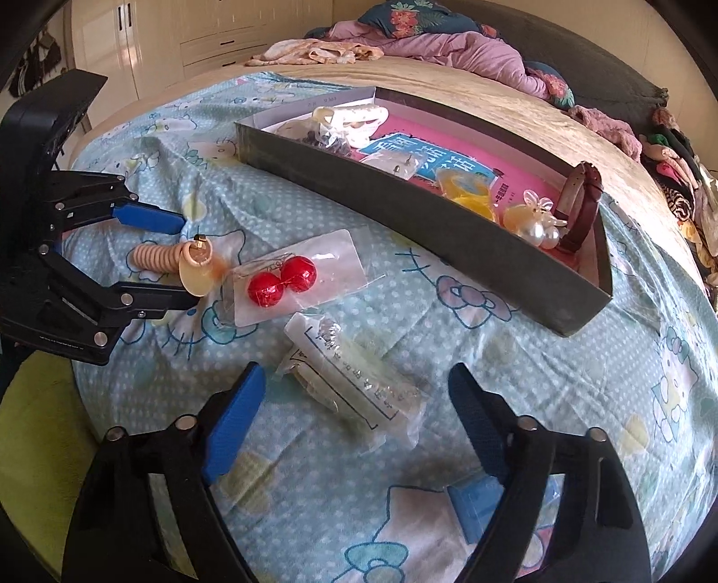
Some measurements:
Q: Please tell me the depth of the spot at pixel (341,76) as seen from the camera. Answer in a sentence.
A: In this image, the depth of the spot at pixel (341,76) is roughly 0.483 meters.
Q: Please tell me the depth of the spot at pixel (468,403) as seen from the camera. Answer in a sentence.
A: In this image, the depth of the spot at pixel (468,403) is roughly 0.089 meters.
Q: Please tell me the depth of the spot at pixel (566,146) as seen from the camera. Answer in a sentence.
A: In this image, the depth of the spot at pixel (566,146) is roughly 0.391 meters.
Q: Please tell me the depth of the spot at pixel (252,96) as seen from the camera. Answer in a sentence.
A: In this image, the depth of the spot at pixel (252,96) is roughly 0.368 meters.
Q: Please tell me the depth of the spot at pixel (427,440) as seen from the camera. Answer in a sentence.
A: In this image, the depth of the spot at pixel (427,440) is roughly 0.106 meters.
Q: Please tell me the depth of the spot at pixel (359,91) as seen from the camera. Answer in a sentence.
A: In this image, the depth of the spot at pixel (359,91) is roughly 0.287 meters.
